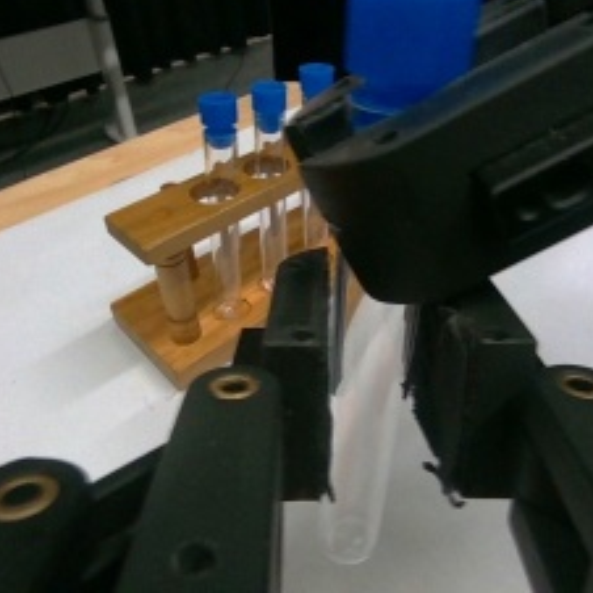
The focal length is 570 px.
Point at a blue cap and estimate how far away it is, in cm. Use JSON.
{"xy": [410, 9], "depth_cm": 6.6}
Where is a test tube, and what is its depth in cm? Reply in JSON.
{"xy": [268, 90], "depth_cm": 24.9}
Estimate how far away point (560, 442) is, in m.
0.060
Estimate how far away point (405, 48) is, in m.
0.069
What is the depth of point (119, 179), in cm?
47.9
